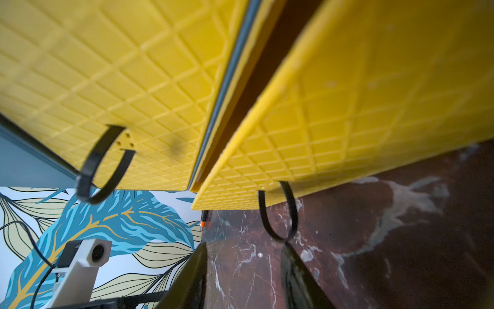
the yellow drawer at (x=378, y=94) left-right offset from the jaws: right: 31 mm
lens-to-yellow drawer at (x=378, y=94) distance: 40 mm
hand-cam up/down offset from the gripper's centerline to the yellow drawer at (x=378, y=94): up: 81 mm
